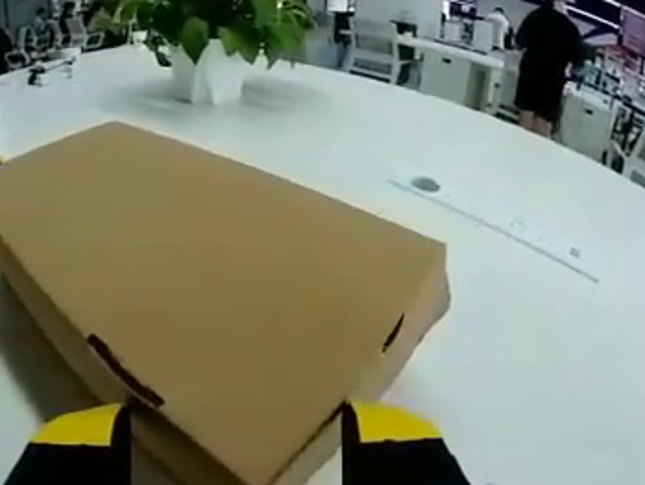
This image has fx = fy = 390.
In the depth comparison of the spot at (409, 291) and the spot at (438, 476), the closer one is the spot at (438, 476).
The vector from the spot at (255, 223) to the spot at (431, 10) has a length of 227in.
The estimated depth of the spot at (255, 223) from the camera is 7in.
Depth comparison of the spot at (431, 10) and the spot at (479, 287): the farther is the spot at (431, 10).
